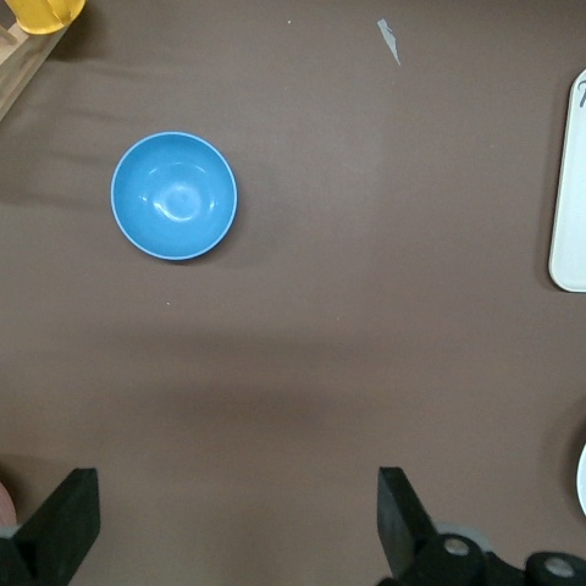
Measured against the claw, the blue bowl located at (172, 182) lies left.
Measured in the wrist cam image, the blue bowl's vertical distance from the end effector's aim line is 0.16 meters up.
Moving straight along its axis, the tool tip reaches the level of the blue bowl after 0.39 meters.
